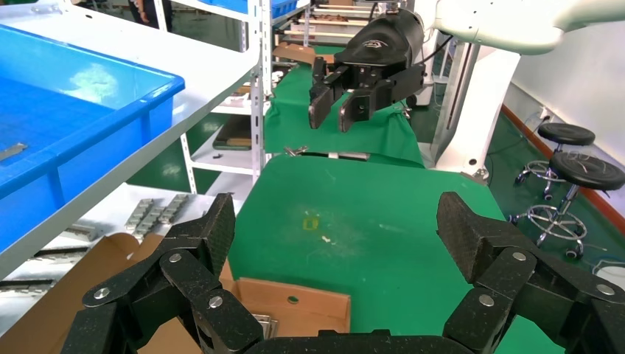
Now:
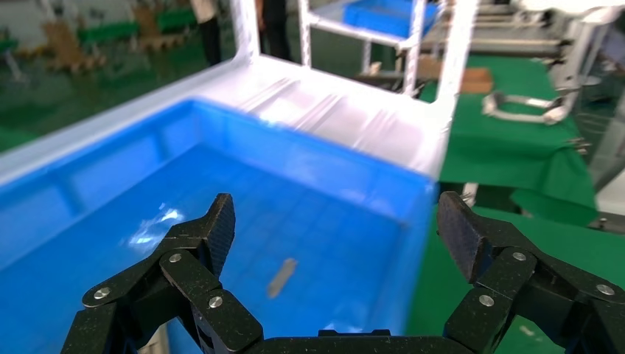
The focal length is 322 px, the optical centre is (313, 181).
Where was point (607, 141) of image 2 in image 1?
[442, 118]
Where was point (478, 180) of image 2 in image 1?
[337, 150]
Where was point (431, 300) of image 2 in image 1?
[252, 227]
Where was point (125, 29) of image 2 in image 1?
out of view
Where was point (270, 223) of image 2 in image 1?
[24, 123]
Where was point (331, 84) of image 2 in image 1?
[146, 33]
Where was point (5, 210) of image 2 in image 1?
out of view
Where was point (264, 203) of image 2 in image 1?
[24, 110]
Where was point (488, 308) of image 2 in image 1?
on the gripper
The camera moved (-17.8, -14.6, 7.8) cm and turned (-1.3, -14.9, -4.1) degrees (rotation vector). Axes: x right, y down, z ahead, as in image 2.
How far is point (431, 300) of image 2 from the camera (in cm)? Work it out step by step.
Match in image 1: (252, 227)
Lens distortion: small
With the camera's turn undone = (252, 227) rotated by (1.3, 14.9, 4.1) degrees = (334, 217)
Parallax in x = 334 − 431 = -97 px
Pixels from centre = 334 − 313 = 21 px
Depth = (focal length × move right − pixels from centre × move ahead) ÷ parallax = (322 × (-17.8) − 21 × 7.8) ÷ (-97) = (-5731.6 − 163.8) ÷ (-97) = -5895.4 ÷ (-97) = 60.8 cm
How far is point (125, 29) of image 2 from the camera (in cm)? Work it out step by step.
Match in image 1: out of view, so can't triangulate
Estimated depth ≈ 383.1 cm
